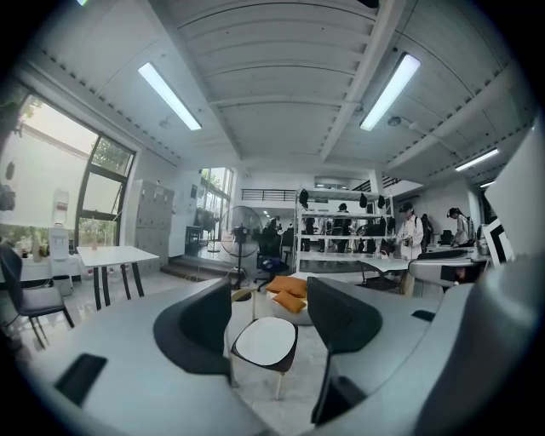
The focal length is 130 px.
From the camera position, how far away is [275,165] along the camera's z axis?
10.341 feet

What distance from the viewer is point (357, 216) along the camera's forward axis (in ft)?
7.95

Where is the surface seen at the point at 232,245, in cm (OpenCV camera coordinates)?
(-66.3, 55.9, 214.3)

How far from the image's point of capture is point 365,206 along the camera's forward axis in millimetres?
2245

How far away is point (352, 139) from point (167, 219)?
15.055 ft

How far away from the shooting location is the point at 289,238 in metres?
3.73

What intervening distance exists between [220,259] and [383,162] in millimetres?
5290

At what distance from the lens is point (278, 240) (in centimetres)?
289.0

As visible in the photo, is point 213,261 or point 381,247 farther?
point 213,261

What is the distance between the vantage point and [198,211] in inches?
179.67

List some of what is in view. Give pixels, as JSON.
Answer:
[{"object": "cushion", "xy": [265, 341]}]

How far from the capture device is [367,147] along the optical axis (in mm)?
2392

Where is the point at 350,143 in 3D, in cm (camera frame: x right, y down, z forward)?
(177.3, -155.5, 239.1)

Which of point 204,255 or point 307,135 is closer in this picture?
point 307,135

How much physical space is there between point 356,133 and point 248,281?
3.82 meters

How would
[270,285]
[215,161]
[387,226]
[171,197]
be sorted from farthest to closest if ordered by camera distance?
[215,161] > [171,197] > [387,226] > [270,285]

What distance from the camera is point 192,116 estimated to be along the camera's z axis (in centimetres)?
148.3

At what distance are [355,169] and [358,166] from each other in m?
0.11
